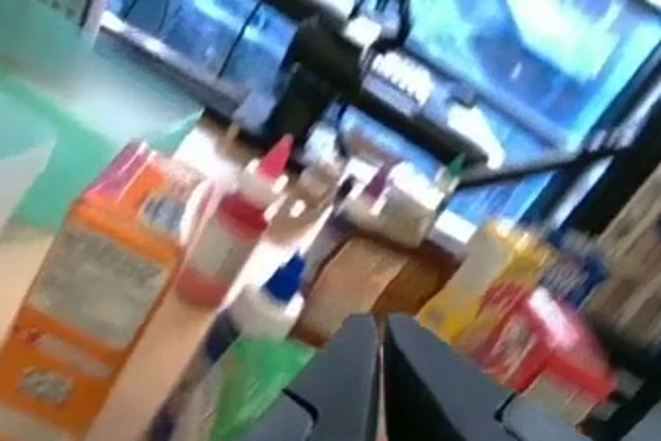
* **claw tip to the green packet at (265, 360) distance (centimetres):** 7.9
